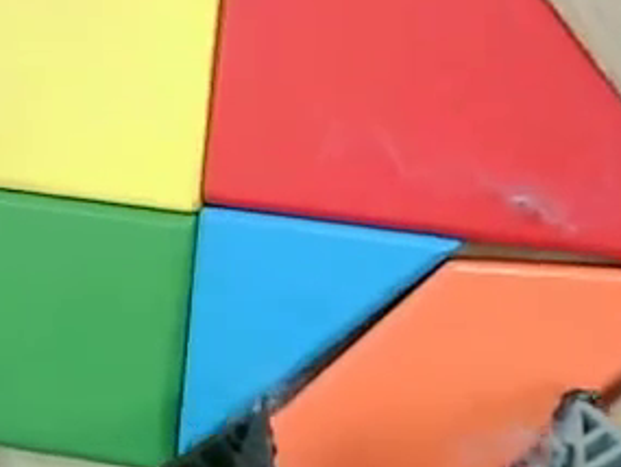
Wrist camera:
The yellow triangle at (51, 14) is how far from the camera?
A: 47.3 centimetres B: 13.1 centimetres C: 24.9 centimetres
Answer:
B: 13.1 centimetres
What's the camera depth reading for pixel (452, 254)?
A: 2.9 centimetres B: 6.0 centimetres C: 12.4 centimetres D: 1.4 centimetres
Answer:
C: 12.4 centimetres
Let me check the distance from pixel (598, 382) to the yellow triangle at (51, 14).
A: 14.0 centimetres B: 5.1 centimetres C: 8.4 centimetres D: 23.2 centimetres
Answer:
C: 8.4 centimetres
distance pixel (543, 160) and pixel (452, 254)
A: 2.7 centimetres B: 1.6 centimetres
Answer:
B: 1.6 centimetres
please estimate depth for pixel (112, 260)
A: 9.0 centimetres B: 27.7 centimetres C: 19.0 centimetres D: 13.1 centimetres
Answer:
D: 13.1 centimetres
